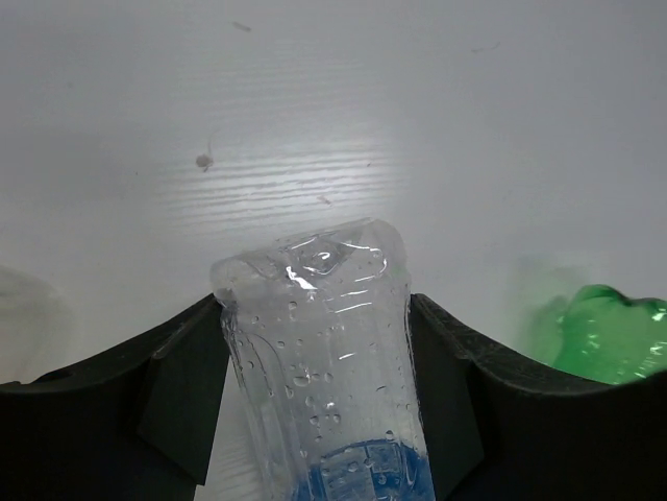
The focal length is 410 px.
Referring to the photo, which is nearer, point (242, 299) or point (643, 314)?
point (242, 299)

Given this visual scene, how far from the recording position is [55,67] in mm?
192

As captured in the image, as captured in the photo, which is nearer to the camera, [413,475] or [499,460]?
[499,460]

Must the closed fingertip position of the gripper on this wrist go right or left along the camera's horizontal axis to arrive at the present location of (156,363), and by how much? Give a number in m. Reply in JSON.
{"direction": "left", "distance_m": 0.032}

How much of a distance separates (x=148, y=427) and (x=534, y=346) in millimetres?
246

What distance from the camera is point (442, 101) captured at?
25.6 centimetres

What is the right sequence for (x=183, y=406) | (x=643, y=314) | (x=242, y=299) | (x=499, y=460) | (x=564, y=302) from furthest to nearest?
1. (x=564, y=302)
2. (x=643, y=314)
3. (x=242, y=299)
4. (x=183, y=406)
5. (x=499, y=460)

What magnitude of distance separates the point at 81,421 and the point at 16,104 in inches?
7.55

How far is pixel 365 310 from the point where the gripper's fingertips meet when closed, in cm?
2.4

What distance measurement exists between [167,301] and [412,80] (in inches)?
7.52

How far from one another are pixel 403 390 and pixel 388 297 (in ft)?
0.13

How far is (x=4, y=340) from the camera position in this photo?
17.7cm

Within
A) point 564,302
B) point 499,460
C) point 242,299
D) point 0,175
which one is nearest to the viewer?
point 499,460

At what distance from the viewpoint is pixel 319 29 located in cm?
23.5

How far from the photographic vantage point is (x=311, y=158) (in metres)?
0.23

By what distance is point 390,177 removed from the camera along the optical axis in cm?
24.1

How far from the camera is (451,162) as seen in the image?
0.836 feet

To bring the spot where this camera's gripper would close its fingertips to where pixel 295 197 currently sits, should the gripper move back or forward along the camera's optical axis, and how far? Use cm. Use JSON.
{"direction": "forward", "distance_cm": 7.3}

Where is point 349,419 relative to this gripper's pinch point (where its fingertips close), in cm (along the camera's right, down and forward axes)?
(1.1, 4.7, 0.9)

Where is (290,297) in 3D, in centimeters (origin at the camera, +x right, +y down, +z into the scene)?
(-1.8, 1.6, 15.6)

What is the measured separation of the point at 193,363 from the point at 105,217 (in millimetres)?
123

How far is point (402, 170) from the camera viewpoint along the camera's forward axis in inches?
9.59

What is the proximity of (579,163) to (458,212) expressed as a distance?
0.11m

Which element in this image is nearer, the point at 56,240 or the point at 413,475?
the point at 413,475

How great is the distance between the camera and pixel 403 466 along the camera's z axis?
162mm

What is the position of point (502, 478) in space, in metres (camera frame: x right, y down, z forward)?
(0.029, 0.038, 0.069)

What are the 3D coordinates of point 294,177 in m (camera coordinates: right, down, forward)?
(-0.023, -0.043, 0.223)
